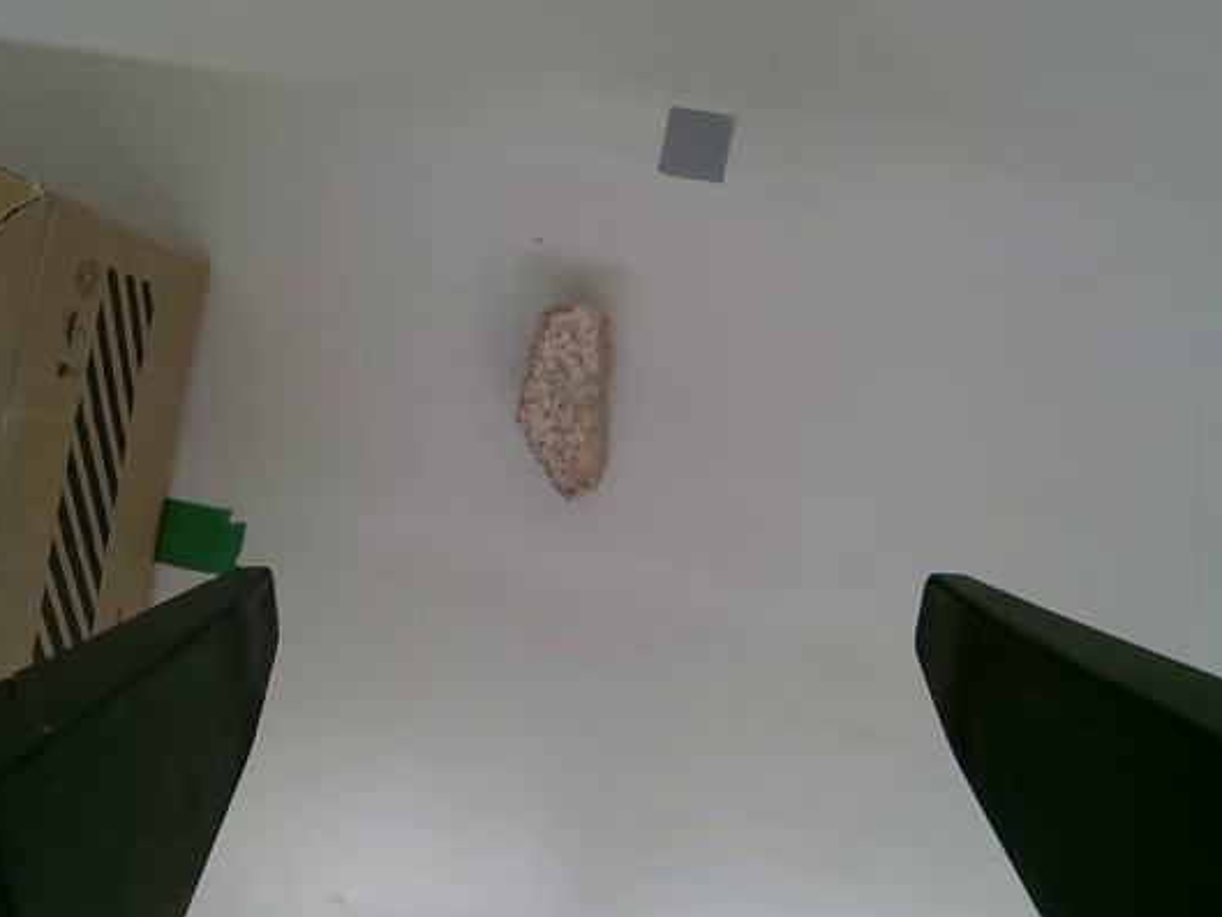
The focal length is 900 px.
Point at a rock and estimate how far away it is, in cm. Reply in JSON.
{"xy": [564, 389], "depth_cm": 30.5}
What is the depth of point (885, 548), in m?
0.33
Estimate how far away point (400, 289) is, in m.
0.34
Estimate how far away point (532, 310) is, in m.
0.34
